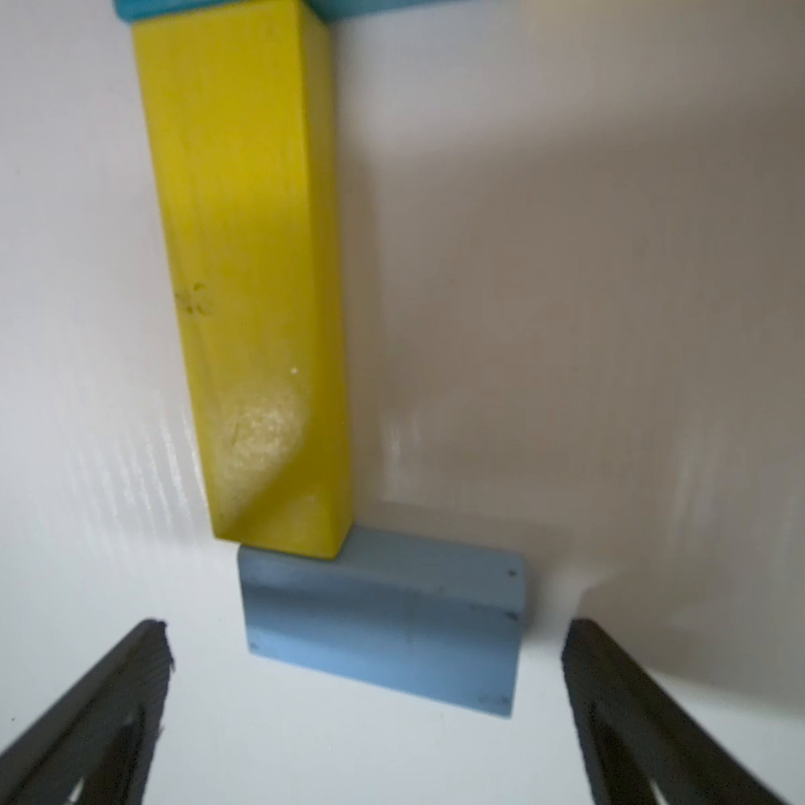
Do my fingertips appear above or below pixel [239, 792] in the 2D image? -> Above.
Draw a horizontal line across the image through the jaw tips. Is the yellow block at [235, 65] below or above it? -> Above.
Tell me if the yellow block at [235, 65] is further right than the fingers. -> No.
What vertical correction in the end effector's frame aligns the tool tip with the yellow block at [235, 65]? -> 0.100 meters up.
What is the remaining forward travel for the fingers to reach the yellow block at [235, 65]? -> Roughly 0.023 meters.
